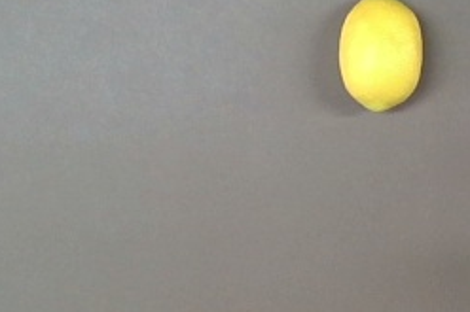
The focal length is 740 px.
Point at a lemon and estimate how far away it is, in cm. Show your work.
Position in the image: (379, 38)
Edge pixels: (340, 49), (421, 49)
Apparent size = 421 − 340 = 81 px
Real size ≈ 6.0 cm
Distance = focal length × real size ÷ apparent size = 740 × 6.0 ÷ 81 = 54.8 cm
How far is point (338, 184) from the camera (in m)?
0.609
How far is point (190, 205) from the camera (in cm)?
61.6
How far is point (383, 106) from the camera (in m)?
0.562
